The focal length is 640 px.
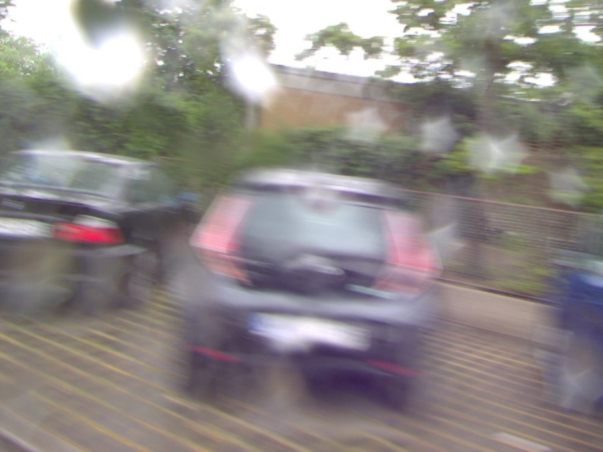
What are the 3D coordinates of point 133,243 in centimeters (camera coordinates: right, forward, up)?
(-144, 585, -14)

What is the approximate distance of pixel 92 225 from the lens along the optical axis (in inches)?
216

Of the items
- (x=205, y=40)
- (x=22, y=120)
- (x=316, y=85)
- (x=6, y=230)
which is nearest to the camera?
(x=6, y=230)

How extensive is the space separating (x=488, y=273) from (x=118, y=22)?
29658mm

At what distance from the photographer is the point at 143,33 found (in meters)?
32.2

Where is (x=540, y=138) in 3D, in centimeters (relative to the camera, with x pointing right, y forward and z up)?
(660, 1675, 233)

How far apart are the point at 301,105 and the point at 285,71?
112cm

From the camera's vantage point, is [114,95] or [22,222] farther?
[114,95]

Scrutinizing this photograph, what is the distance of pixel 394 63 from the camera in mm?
18514

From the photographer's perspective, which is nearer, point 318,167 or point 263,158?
point 318,167

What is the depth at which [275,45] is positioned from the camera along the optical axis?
1782cm

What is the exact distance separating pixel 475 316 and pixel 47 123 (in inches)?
483

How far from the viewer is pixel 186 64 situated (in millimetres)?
33619

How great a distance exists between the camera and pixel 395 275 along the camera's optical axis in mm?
3981

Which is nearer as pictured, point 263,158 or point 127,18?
point 263,158

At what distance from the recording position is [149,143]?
1403cm

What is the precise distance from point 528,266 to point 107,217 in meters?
5.85

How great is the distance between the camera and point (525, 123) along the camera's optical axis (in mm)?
17022

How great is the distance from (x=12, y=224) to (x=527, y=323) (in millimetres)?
5215

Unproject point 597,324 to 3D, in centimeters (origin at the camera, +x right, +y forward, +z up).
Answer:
(203, 414, -65)

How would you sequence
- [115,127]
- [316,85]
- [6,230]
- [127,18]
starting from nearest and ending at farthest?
[6,230] < [115,127] < [316,85] < [127,18]

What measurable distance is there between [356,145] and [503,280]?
3359 mm

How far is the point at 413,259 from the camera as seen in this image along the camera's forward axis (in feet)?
13.2
